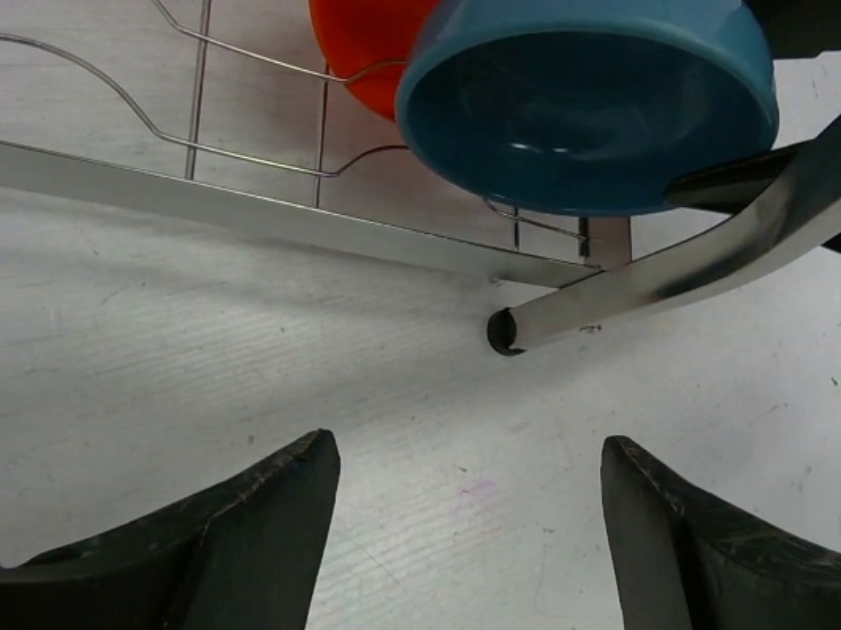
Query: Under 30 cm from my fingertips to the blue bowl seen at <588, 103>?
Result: Yes.
